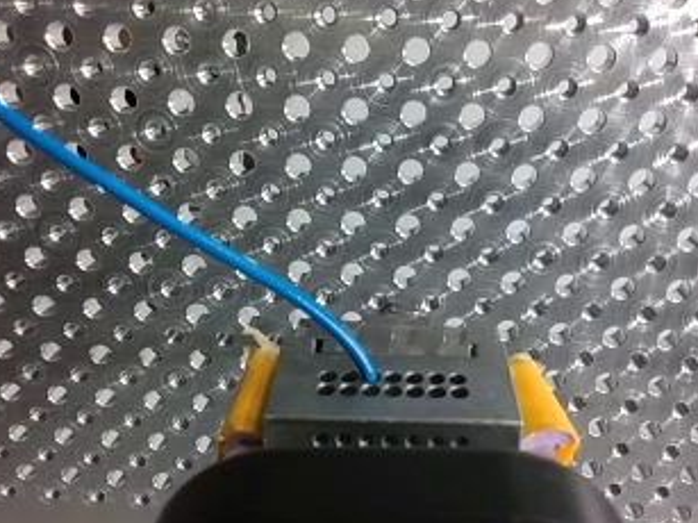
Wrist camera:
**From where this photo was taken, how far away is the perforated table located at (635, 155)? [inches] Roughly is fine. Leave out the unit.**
9

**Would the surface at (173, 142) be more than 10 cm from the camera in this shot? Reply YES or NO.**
YES

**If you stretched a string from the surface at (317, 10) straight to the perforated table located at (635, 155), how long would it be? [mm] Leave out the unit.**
117

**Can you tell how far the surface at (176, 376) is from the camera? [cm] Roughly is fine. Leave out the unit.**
28

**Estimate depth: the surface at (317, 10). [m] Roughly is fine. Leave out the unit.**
0.23

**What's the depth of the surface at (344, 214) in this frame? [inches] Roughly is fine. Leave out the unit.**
10

